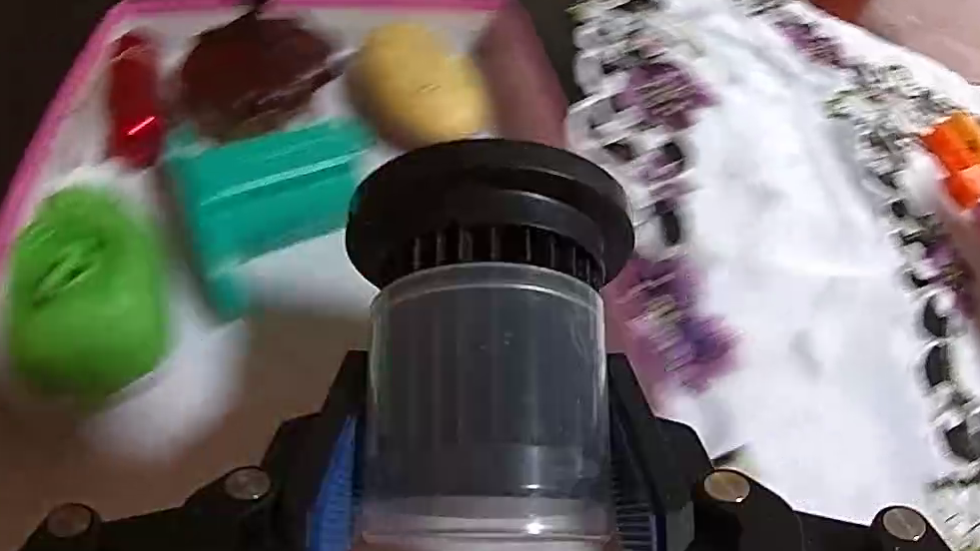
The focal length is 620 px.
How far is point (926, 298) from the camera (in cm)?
24.4
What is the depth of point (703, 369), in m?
0.198
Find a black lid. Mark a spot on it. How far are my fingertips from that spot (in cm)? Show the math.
Where the fingertips would meet: at (481, 367), depth ≈ 13.1 cm
Black lid: at (469, 200), depth ≈ 10.2 cm
Ahead = object depth − fingertip depth = 10.2 − 13.1 = -2.9 cm
Right of the fingertips ≈ -0.2 cm
Down from the fingertips ≈ -3.6 cm
Total distance = √(ahead² + right² + down²) = √((-2.9)² + (-0.2)² + (-3.6)²) = 4.6 cm
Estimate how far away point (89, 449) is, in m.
0.139
